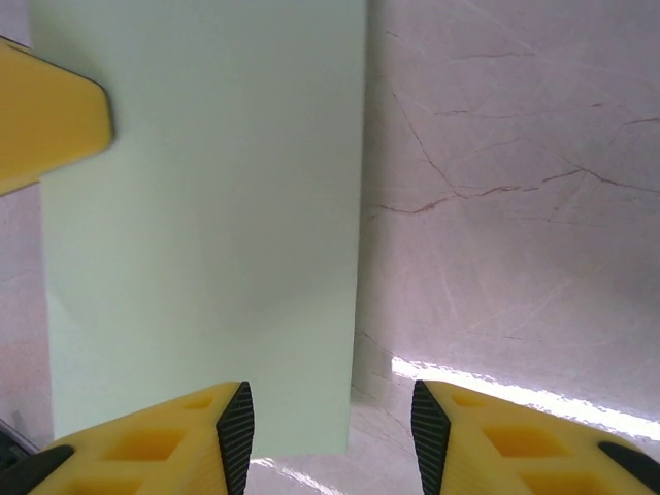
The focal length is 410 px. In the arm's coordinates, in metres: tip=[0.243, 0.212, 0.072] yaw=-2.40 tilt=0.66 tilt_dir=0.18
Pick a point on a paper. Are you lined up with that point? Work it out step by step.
Paper: pixel (206, 206)
Where the gripper would land if lowered straight down: (429, 326)
Error right in the picture ≈ -0.059 m
Error up in the picture ≈ 0.044 m
Picture right, in the arm's axes = (cos(yaw), sin(yaw)) = (cos(-2.40), sin(-2.40)) = (-0.737, -0.675)
Picture up, in the arm's axes = (-sin(yaw), cos(yaw)) = (0.675, -0.737)
Move = error right · picture right + error up · picture up = -0.059 · (-0.737, -0.675) + 0.044 · (0.675, -0.737) = (0.073, 0.007) m
Goal = tip + move = (0.243, 0.212) + (0.073, 0.007) = (0.316, 0.219) m
Distance to move = √(0.073² + 0.007²) = 0.073 m
Lined up (within 0.02 m)? 0.073 ≥ 0.02, so no
